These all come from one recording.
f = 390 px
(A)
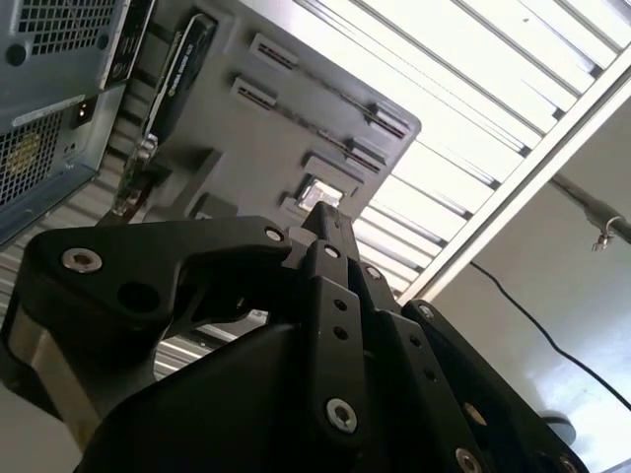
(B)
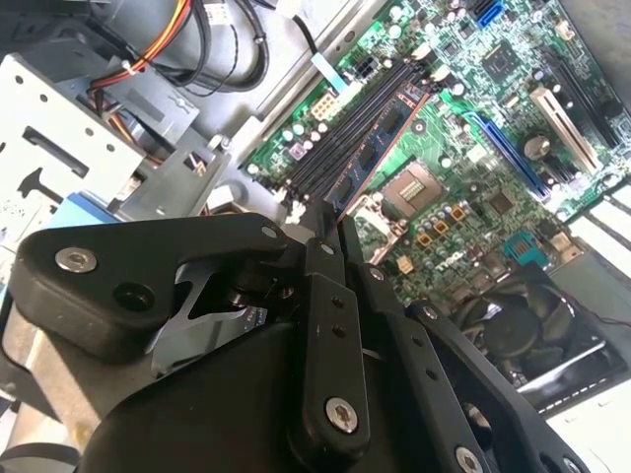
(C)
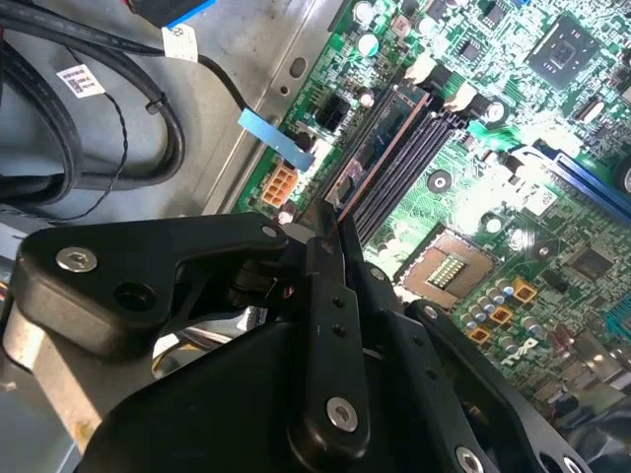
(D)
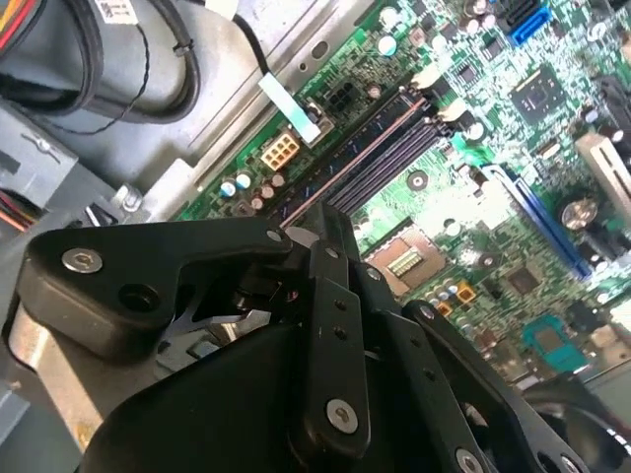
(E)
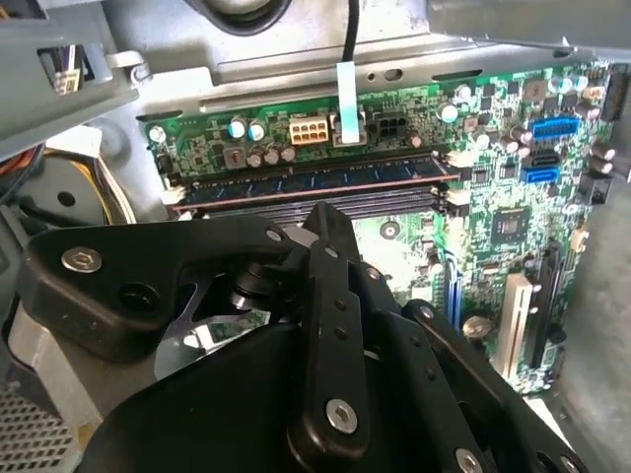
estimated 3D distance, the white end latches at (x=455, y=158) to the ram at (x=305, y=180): 0.075m
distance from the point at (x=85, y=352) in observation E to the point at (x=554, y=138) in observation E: 0.228m
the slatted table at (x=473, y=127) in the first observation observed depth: 0.346m
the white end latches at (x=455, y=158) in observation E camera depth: 0.191m
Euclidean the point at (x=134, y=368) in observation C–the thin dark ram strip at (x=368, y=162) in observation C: 0.138m
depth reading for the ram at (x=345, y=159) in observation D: 0.179m
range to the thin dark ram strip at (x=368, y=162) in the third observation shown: 0.180m
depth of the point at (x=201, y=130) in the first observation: 0.344m
